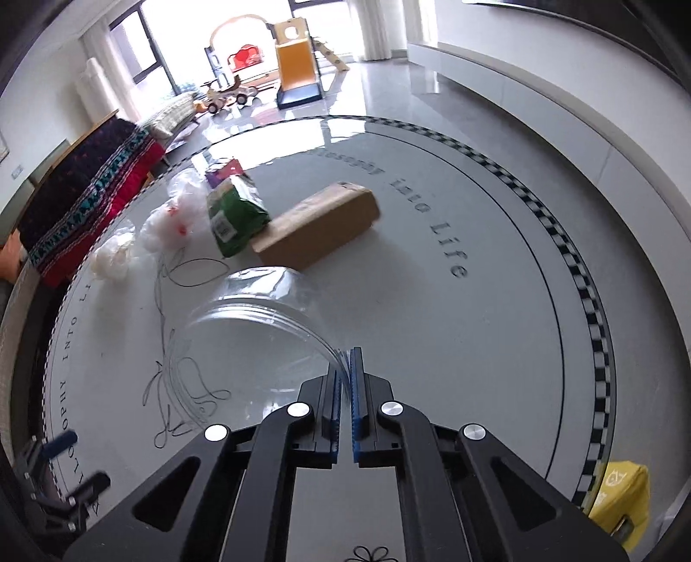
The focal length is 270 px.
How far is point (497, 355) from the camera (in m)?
0.148
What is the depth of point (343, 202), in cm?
19.8
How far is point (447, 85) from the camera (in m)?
1.572
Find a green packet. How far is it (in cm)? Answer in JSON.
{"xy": [236, 216], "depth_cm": 20.1}
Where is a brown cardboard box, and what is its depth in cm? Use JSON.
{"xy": [315, 229], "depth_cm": 19.7}
